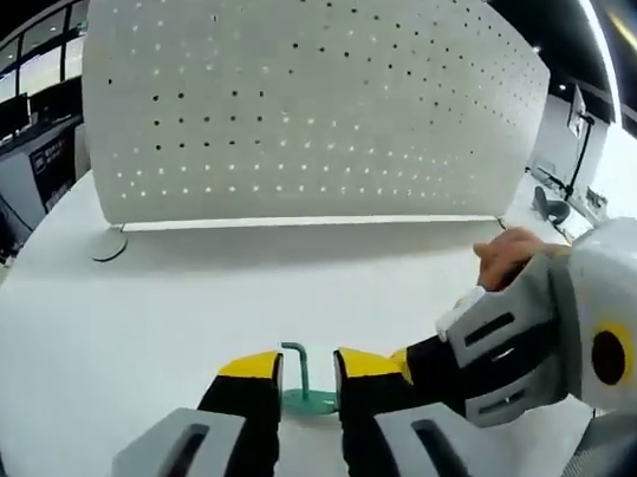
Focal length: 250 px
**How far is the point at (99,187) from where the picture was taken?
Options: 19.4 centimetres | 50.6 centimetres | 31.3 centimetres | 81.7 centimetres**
19.4 centimetres

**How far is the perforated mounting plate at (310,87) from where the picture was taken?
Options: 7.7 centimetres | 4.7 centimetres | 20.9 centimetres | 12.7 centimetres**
20.9 centimetres

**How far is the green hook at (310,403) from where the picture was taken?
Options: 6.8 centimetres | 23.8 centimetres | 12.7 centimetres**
12.7 centimetres

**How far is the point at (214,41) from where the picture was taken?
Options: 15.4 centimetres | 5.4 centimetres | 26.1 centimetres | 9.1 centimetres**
15.4 centimetres

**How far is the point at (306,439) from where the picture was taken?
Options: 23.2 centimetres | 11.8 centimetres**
11.8 centimetres

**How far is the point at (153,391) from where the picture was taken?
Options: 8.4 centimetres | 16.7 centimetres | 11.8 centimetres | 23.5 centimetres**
11.8 centimetres

